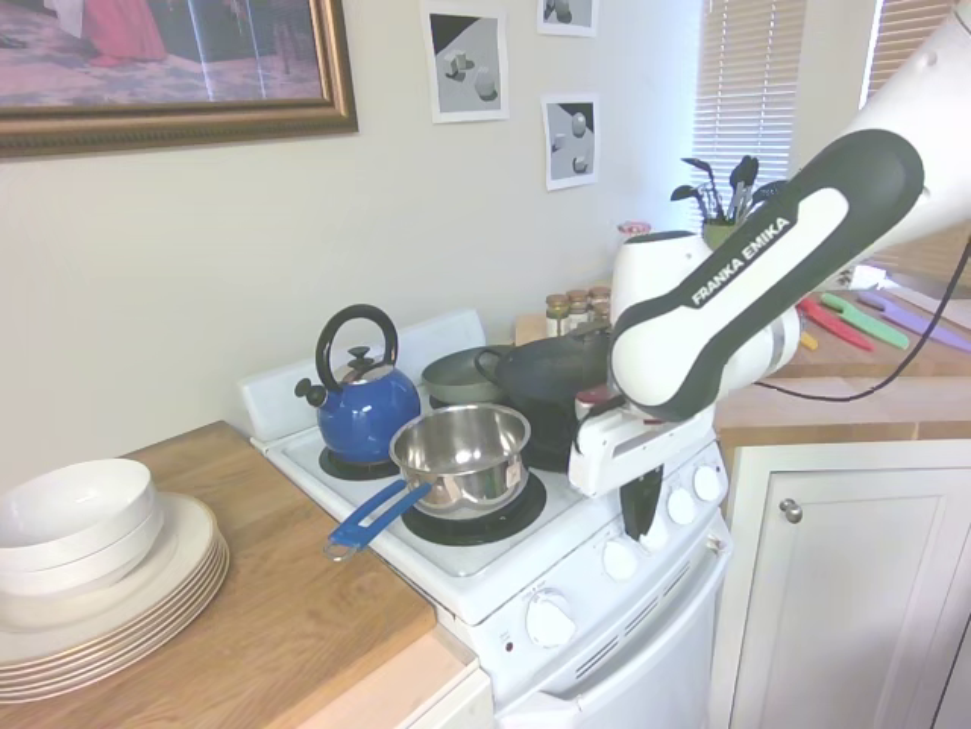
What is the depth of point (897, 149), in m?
0.33
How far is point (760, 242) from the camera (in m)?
0.38
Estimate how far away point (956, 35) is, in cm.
32.4
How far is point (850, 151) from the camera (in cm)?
34.2
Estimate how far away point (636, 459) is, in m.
0.62
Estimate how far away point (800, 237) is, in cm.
36.6
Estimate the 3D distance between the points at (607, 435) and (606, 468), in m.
0.04
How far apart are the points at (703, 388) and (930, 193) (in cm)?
17.9
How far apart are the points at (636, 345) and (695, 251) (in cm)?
13.4
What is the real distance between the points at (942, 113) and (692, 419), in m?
0.40
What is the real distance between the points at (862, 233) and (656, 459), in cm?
35.0
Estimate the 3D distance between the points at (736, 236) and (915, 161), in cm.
10.2
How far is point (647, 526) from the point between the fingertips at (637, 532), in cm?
1.8
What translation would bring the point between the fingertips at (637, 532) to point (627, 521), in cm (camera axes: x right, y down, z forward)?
-1.4, -1.4, -0.5
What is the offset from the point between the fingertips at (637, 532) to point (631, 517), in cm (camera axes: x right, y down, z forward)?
-1.1, -2.2, -1.7
